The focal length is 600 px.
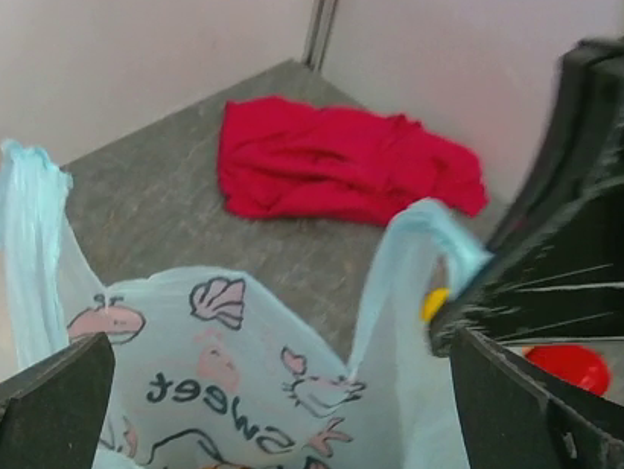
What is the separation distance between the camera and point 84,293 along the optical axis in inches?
13.58

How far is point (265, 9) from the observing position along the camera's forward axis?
0.85 metres

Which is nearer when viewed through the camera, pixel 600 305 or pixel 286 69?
pixel 600 305

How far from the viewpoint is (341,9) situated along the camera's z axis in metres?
0.93

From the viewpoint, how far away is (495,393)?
0.12 m

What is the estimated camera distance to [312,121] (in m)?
0.84

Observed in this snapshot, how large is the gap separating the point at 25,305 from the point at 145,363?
0.20m

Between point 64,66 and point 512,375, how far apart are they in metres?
0.64

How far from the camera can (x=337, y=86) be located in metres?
1.00

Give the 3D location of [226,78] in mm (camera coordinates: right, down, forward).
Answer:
(-125, -224, 870)

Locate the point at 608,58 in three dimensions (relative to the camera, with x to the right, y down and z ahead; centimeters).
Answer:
(10.1, -6.0, 21.1)

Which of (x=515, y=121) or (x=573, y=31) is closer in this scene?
(x=573, y=31)

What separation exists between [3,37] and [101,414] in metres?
0.55

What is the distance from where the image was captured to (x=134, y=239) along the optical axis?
66.3 centimetres

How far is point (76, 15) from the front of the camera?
2.024 feet

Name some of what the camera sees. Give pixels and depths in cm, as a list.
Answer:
- plastic bag [250,413]: 41.8 cm

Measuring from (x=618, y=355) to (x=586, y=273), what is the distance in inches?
21.83

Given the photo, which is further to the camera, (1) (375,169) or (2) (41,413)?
(1) (375,169)
